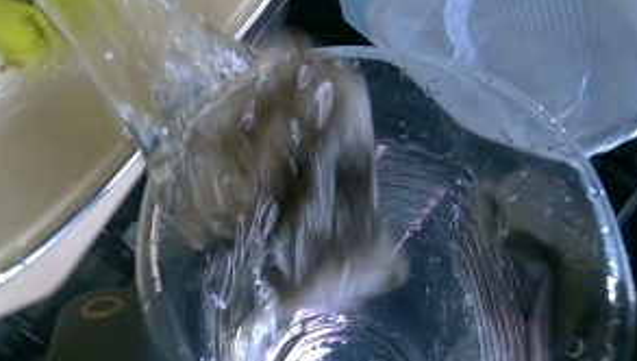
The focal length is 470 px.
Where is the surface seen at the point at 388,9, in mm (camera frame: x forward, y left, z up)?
(237, -35, 85)

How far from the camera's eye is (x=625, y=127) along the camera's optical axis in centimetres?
21.6

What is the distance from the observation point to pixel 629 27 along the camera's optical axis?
184 millimetres

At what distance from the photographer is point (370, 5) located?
0.793 feet

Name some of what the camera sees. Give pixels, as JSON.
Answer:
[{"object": "clear plastic cup", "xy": [396, 285]}]

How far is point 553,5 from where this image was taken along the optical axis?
19.6 centimetres

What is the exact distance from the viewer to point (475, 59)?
0.770 feet

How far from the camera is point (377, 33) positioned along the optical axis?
258 mm

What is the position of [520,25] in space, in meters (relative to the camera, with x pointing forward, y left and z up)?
(0.210, -0.089, 0.068)

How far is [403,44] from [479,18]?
0.04 meters

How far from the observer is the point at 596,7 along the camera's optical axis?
0.19 meters

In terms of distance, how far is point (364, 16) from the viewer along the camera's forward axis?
254 mm
